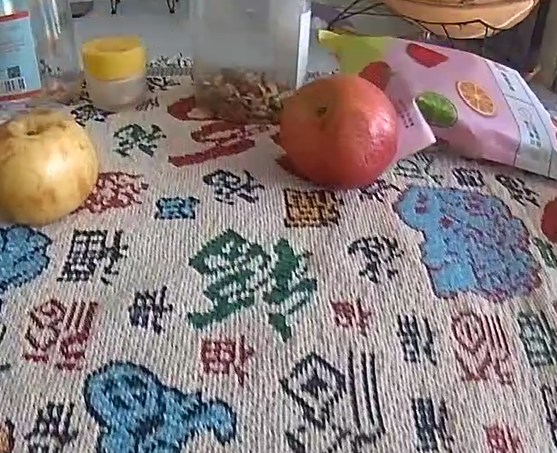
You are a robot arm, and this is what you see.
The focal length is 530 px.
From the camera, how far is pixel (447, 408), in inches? ~8.0 in
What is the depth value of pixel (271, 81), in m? ~0.363 m
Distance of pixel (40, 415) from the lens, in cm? ~17.6 cm
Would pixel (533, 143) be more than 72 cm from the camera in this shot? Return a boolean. false
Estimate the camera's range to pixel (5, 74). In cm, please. ~33.7 cm
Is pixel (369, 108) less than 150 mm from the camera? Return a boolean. false
